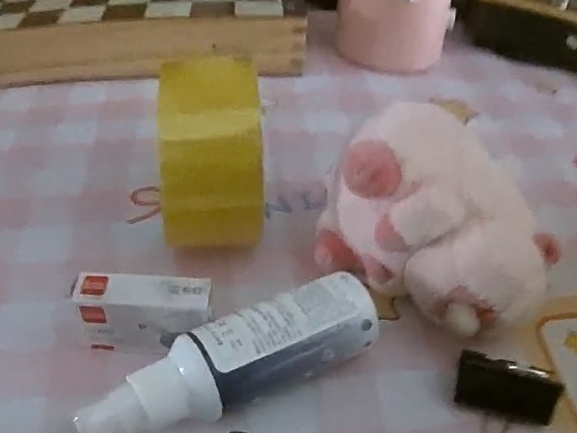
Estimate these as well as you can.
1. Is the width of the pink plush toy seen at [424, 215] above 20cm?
no
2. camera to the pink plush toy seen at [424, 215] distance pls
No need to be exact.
about 24cm
